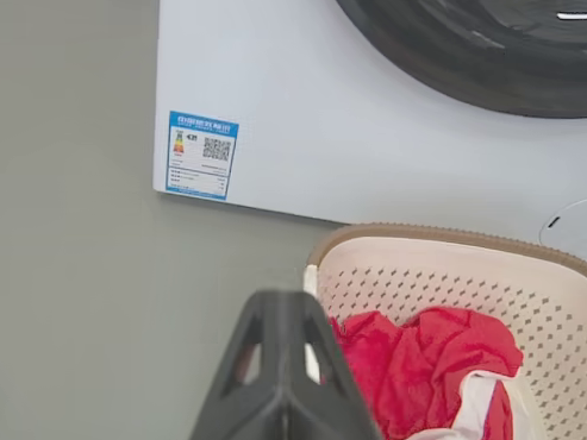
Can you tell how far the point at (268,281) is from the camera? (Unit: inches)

About 24.6 in

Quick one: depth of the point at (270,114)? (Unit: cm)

About 55.2 cm

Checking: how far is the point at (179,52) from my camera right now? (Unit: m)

About 0.506 m

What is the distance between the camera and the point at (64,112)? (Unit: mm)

About 725 mm

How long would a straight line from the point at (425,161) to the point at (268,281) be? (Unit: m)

About 0.207 m

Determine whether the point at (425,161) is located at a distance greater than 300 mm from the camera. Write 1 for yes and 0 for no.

1

